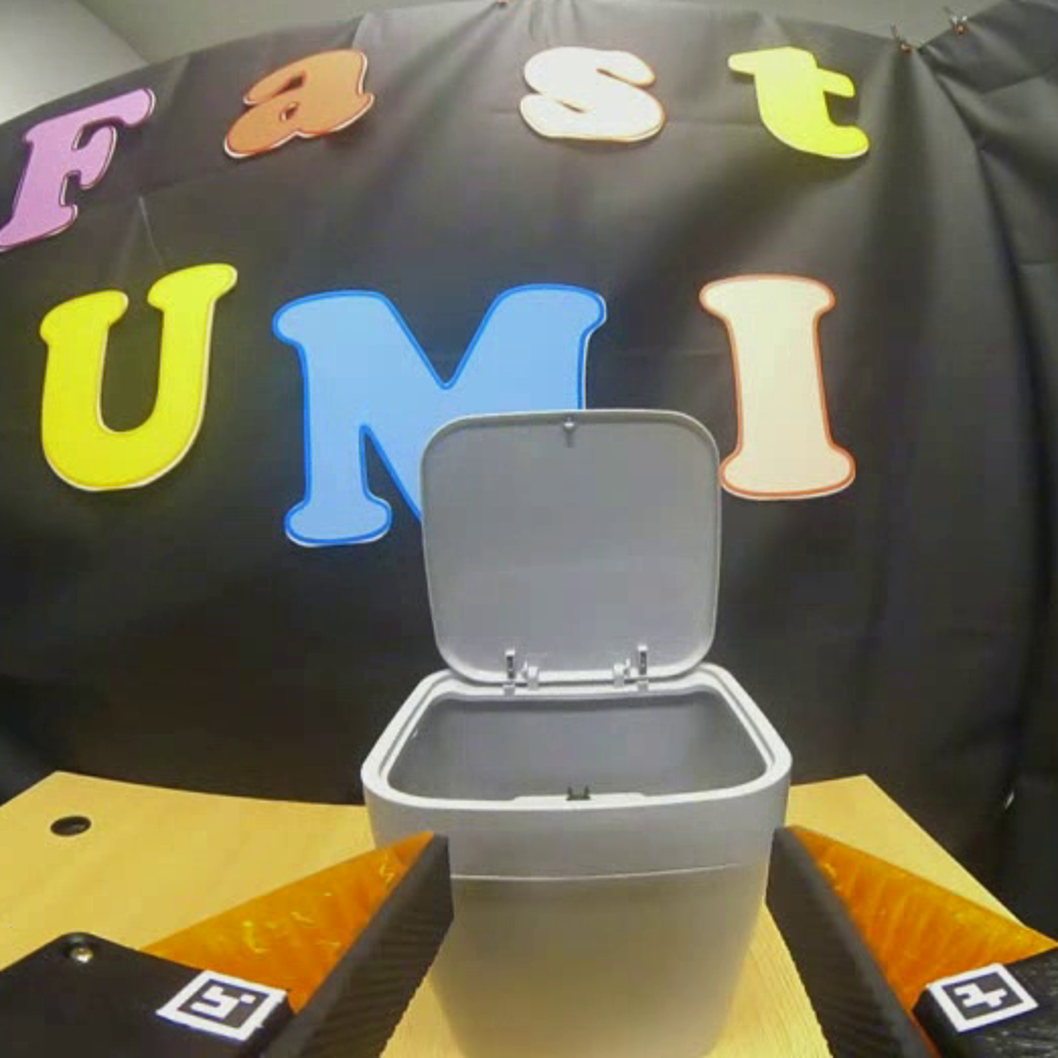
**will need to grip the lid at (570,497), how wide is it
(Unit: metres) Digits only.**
0.189

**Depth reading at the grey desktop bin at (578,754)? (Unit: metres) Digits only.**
0.429

